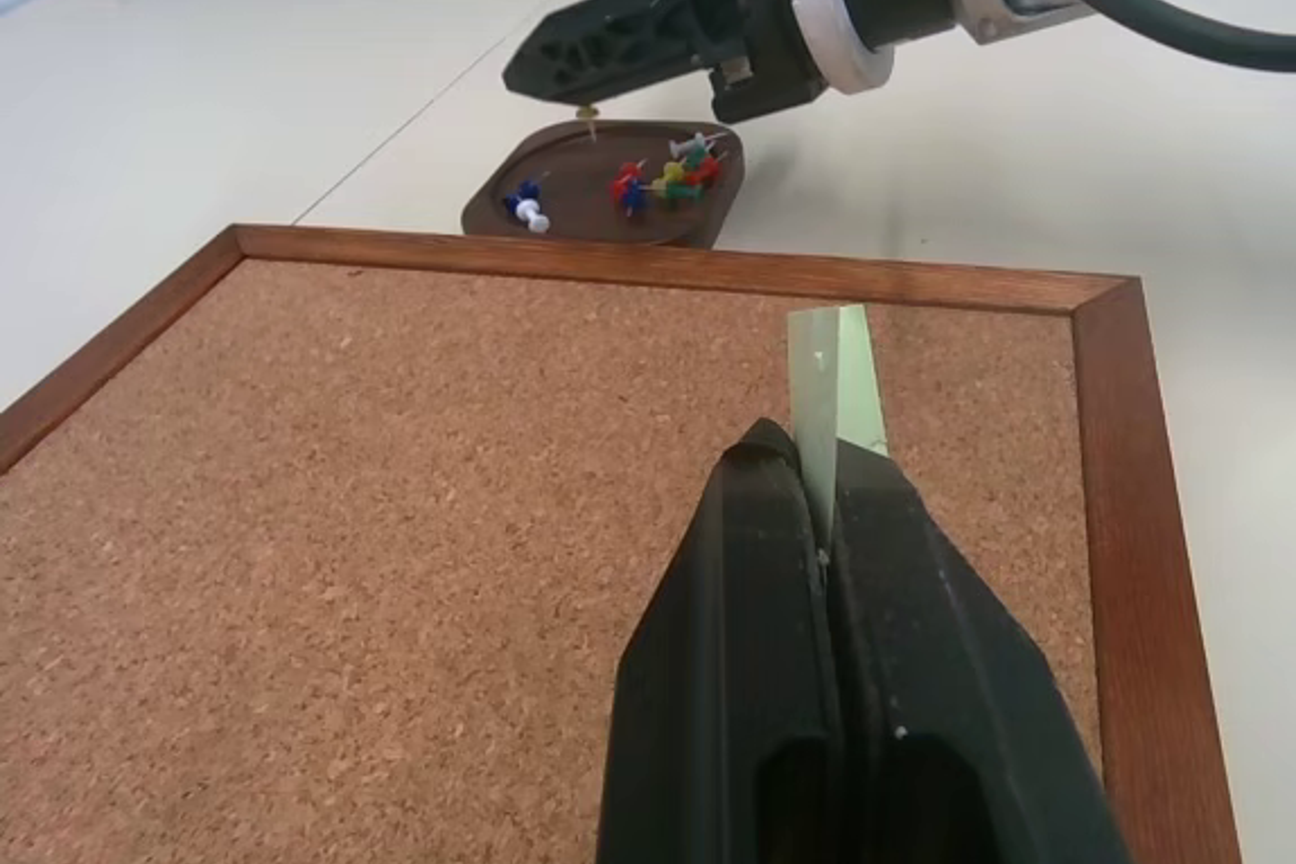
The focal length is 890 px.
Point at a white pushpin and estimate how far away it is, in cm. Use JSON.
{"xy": [529, 210], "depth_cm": 29.6}
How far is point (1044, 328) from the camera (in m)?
0.227
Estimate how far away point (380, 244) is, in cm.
28.7
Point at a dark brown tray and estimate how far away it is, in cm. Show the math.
Position in the image: (579, 165)
Edge pixels: (495, 173), (739, 186)
Span in the image = √((739 − 495)² + (186 − 173)²) = 244 px
True span ≈ 9.0 cm
Distance from the camera = focal length × true span / span in the image = 890 × 9.0 / 244 = 32.8 cm
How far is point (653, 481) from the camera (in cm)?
19.9
